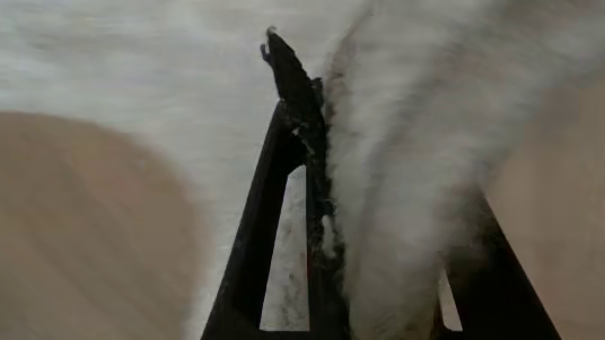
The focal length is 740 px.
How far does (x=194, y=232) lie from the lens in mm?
560

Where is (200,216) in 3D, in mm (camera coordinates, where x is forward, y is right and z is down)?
(538, -75, 34)

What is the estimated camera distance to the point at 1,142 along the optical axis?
0.534m

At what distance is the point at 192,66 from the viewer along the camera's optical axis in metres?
0.402

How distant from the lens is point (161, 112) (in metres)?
0.446

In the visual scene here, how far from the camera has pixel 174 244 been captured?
588 mm

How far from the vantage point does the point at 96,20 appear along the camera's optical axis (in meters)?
0.390

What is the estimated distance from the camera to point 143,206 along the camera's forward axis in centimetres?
55.1

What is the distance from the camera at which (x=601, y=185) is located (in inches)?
16.68

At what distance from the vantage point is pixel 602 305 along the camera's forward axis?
1.721ft
